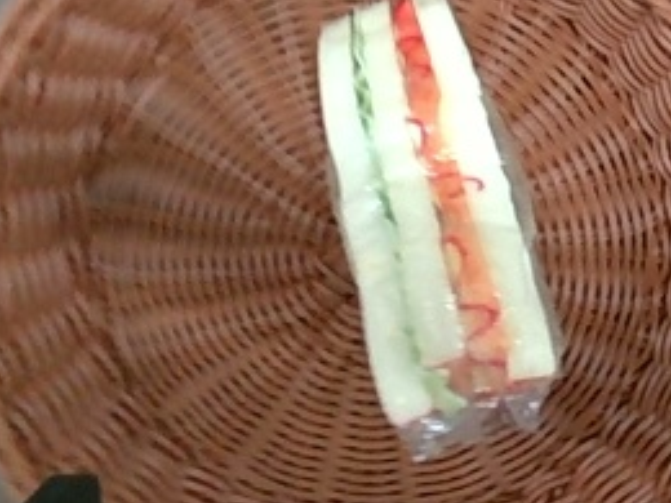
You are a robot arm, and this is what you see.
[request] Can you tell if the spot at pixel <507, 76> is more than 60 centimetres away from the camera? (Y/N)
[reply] N.
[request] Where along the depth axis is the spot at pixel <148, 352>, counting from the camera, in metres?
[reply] It's about 0.40 metres away.
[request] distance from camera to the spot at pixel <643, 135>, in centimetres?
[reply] About 36 centimetres from the camera.
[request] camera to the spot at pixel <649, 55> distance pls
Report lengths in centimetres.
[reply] Approximately 33 centimetres.
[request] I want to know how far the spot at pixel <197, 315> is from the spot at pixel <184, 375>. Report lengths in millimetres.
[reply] Just about 24 millimetres.
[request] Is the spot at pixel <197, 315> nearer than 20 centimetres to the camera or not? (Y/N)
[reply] N.
